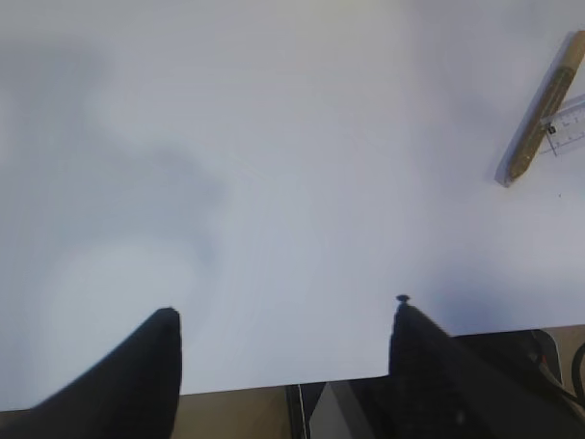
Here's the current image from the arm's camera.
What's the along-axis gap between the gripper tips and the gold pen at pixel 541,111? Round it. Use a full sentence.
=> Looking down the gripper's axis, the fingertips are behind the gold pen at pixel 541,111 by 26 centimetres.
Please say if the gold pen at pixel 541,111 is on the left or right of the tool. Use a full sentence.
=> Relative to my fingers, the gold pen at pixel 541,111 is on my right.
